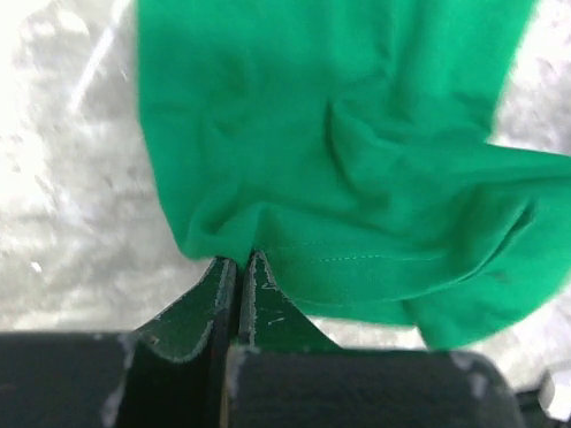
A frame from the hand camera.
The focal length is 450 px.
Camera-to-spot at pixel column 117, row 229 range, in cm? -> Roughly 19.3 centimetres.
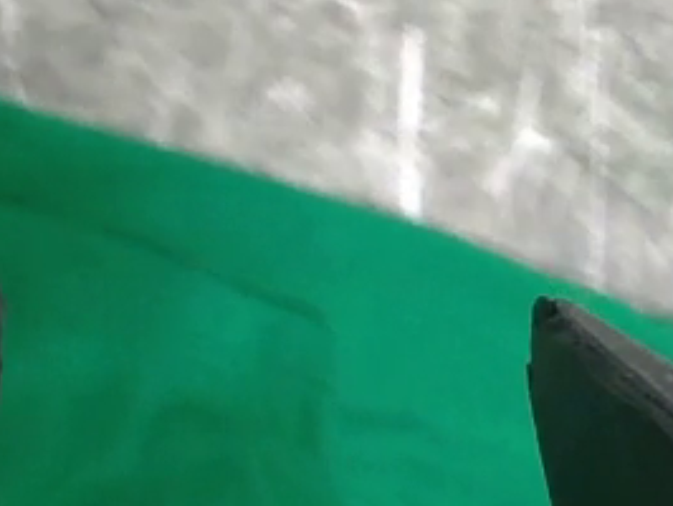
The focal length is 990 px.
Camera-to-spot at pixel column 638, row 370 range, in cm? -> Roughly 11.2 centimetres.
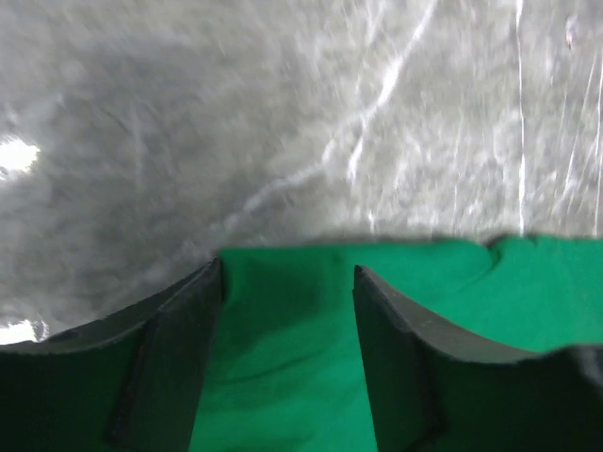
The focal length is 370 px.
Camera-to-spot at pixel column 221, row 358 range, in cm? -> Roughly 15.3 centimetres.
